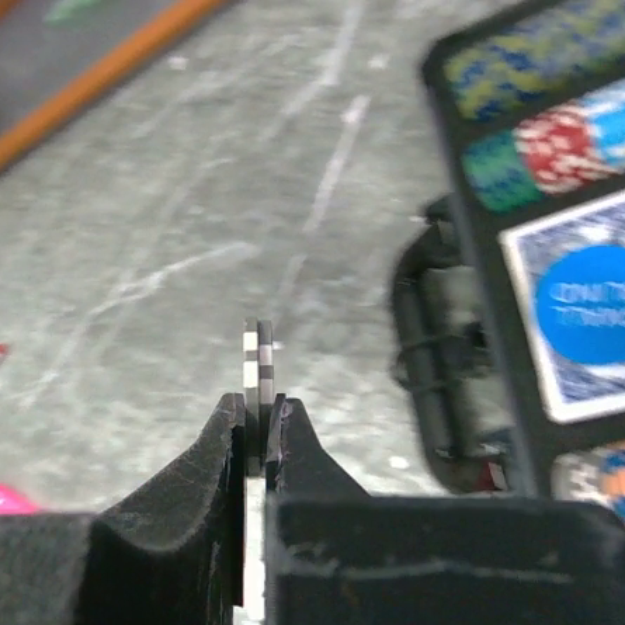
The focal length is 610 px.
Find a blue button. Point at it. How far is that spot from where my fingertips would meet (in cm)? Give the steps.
Where the fingertips would meet: pixel (268, 411), depth ≈ 14.9 cm
Blue button: pixel (606, 291), depth ≈ 24.4 cm
Forward = object depth - fingertip depth = 24.4 - 14.9 = 9.5 cm
Right of the fingertips ≈ 13.2 cm
Down from the fingertips ≈ -3.6 cm
Distance = sqrt(forward^2 + right^2 + down^2) = sqrt(9.5^2 + 13.2^2 + (-3.6)^2) = 16.7 cm
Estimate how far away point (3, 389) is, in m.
0.530
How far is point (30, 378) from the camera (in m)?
0.516
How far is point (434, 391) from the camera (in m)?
0.324
